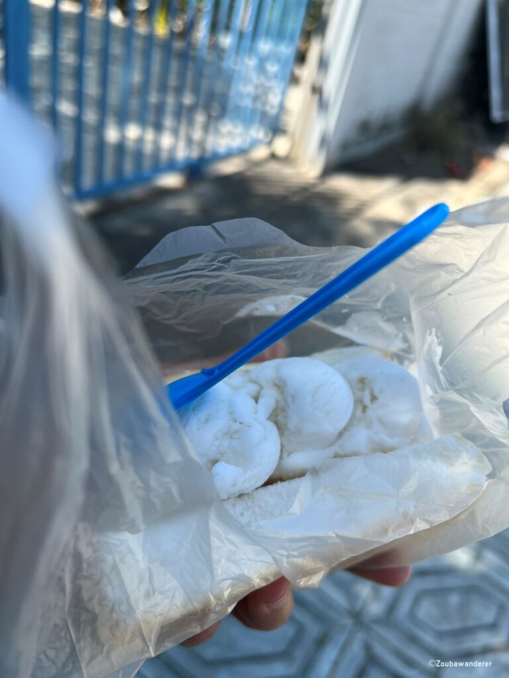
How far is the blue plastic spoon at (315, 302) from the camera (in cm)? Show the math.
Edges: (169, 401), (448, 213)
Actual span parallel to the image plane ≈ 9.6 cm
Span in the image = √((448 − 169)² + (401 − 213)²) = 336 px
Focal length ≈ 540 px
Distance = focal length × actual span ÷ span in the image = 540 × 9.6 ÷ 336 = 15.4 cm
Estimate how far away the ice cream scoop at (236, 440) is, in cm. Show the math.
Edges: (208, 390), (261, 485)
Actual span parallel to the image plane ≈ 3.9 cm
Span in the image = √((261 − 208)² + (485 − 390)²) = 109 px
Distance = focal length × actual span ÷ span in the image = 540 × 3.9 ÷ 109 = 19.3 cm
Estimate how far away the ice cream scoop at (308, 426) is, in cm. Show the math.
Edges: (300, 358), (300, 475)
Actual span parallel to the image plane ≈ 4.6 cm
Span in the image = 475 − 358 = 117 px
Distance = focal length × actual span ÷ span in the image = 540 × 4.6 ÷ 117 = 21.2 cm
